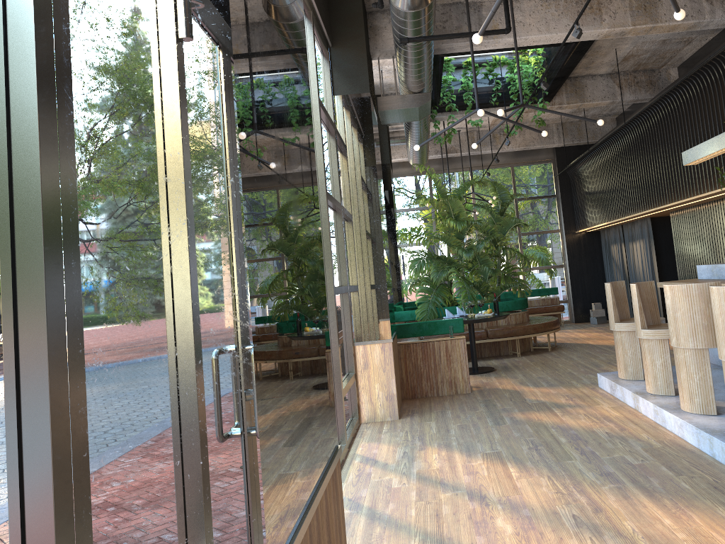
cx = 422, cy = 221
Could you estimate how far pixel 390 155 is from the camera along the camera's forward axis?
430 inches

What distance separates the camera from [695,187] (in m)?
8.09

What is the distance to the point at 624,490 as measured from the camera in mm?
3692

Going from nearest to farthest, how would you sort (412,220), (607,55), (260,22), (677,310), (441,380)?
(260,22) → (677,310) → (441,380) → (607,55) → (412,220)

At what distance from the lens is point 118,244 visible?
4.30 feet

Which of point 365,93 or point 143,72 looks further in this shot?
point 365,93

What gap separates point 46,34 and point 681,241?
32.5ft

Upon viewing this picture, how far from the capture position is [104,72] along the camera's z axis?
1.34 metres

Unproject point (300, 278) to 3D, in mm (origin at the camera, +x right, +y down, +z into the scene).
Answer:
(-361, 167, 1860)

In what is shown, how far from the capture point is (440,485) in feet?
13.4

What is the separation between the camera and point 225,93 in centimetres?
134

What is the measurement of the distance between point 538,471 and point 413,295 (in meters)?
10.3

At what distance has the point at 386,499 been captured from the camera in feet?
12.9

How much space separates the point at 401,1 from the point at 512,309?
6243 millimetres

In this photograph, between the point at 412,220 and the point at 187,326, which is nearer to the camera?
the point at 187,326

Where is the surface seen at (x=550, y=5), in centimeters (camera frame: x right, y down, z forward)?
(147, -249, 725)

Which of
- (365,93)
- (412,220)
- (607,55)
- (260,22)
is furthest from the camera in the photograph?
(412,220)

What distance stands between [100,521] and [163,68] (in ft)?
3.07

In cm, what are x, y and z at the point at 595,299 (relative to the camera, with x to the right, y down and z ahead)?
(391, 175, 1419)

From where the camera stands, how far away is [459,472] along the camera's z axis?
14.2 feet

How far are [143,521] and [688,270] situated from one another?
31.8ft

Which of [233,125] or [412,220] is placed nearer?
[233,125]

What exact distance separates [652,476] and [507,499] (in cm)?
93
